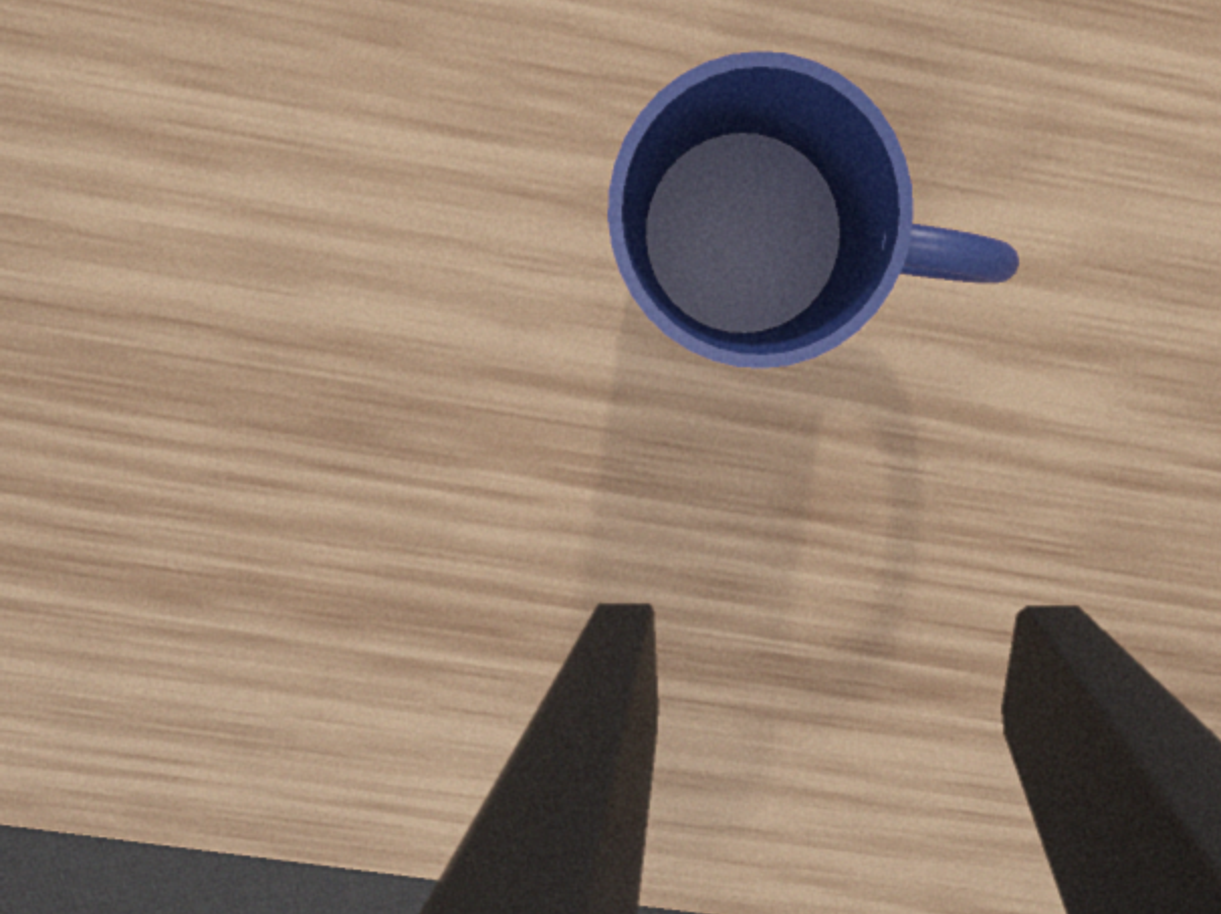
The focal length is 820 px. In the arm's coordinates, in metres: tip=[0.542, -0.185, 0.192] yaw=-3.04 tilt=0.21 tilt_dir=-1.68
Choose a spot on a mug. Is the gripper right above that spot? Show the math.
Mug: at (773, 212)
Where the gripper would land: (744, 404)
Error right in the picture ≈ 0.009 m
Error up in the picture ≈ 0.060 m
Picture right, in the arm's axes = (cos(yaw), sin(yaw)) = (cos(-3.04), sin(-3.04)) = (-0.995, -0.101)
Picture up, in the arm's axes = (-sin(yaw), cos(yaw)) = (0.101, -0.995)
Move = error right × picture right + error up × picture up = 0.009 × (-0.995, -0.101) + 0.060 × (0.101, -0.995) = (-0.003, -0.061) m
Goal = tip + move = (0.542, -0.185) + (-0.003, -0.061) = (0.539, -0.246) m
Length of the move = √((-0.003)² + (-0.061)²) = 0.061 m
Lined up (within 0.02 m)? 0.061 ≥ 0.02, so no
